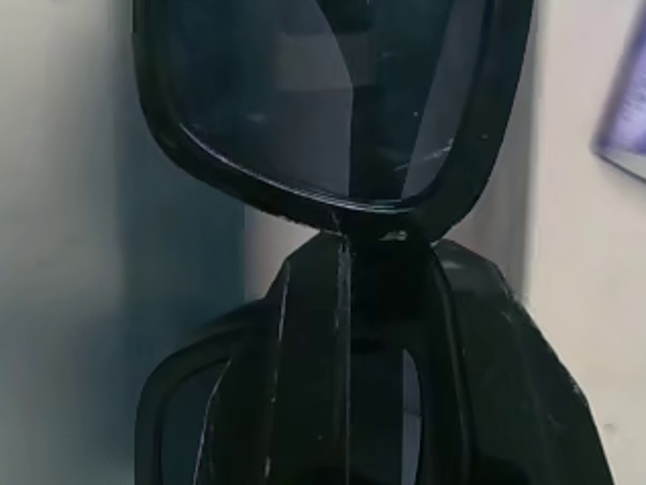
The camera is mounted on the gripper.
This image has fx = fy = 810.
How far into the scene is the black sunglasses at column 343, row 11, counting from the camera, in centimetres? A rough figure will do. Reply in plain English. In camera coordinates, the black sunglasses at column 343, row 11 has a depth of 11 centimetres.
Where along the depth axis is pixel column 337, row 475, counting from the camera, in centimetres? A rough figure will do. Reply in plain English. The depth of pixel column 337, row 475 is 8 centimetres.
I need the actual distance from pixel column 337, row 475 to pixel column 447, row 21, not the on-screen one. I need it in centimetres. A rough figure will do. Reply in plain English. The distance of pixel column 337, row 475 from pixel column 447, row 21 is about 6 centimetres.
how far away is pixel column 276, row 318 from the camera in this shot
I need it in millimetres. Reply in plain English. The distance from the camera to pixel column 276, row 318 is 105 millimetres.
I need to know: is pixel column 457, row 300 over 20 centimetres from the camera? no
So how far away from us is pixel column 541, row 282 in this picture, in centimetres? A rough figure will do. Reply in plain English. From the lens, pixel column 541, row 282 is about 28 centimetres away.
